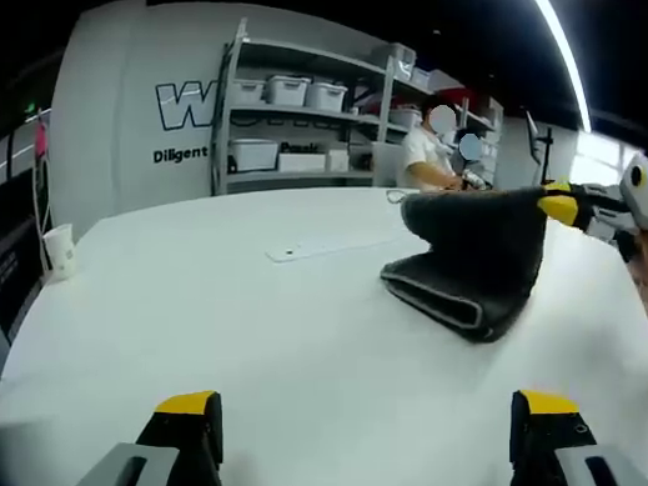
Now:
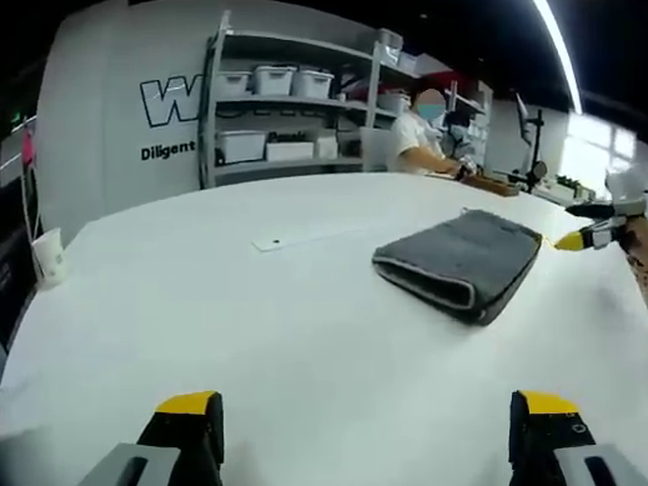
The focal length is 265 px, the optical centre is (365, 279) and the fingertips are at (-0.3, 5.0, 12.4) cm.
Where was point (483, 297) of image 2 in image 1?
[490, 317]
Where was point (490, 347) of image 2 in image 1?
[495, 366]
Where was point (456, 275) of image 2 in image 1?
[464, 295]
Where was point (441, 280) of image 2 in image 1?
[449, 299]
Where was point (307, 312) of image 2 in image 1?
[317, 325]
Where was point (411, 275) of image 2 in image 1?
[419, 293]
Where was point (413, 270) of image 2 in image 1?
[422, 288]
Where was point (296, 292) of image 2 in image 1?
[306, 304]
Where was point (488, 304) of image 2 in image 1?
[495, 323]
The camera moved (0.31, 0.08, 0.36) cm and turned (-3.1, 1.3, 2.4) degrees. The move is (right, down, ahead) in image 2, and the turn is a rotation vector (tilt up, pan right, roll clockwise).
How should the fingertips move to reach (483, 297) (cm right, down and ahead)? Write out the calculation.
In image 1: (490, 317)
Lens distortion: small
With the camera's turn undone = (490, 317) rotated by (3.1, -1.3, -2.4) degrees = (483, 297)
Disparity in x = 483 - 483 = 0 px, too small to triangulate
Estimated depth ≈ 24.9 cm
Right of the camera ≈ 12.0 cm
Down from the camera ≈ 1.9 cm
From the fingertips = (right, down, depth) - fingertips = (12.0, 1.9, 24.9) - (-0.3, 5.0, 12.4) = (12.3, -3.1, 12.5) cm
Between the fingers? no
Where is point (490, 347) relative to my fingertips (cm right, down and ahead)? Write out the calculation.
In image 1: (495, 366)
Lens distortion: too large to triangulate
Estimated depth ≈ 22.4 cm
Right of the camera ≈ 11.8 cm
Down from the camera ≈ 6.5 cm
From the fingertips = (right, down, depth) - fingertips = (11.8, 6.5, 22.4) - (-0.3, 5.0, 12.4) = (12.1, 1.5, 10.0) cm
Between the fingers? no
